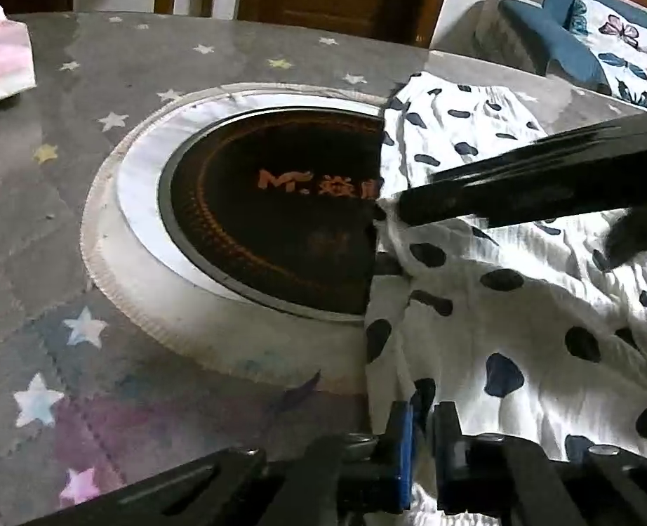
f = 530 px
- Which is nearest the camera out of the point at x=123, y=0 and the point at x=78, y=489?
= point at x=78, y=489
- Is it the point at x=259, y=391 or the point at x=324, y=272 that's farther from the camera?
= point at x=324, y=272
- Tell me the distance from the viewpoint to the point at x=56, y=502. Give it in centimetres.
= 16
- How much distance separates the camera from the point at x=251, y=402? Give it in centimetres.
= 21
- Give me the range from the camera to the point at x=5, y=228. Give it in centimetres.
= 26
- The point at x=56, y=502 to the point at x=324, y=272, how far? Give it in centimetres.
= 18
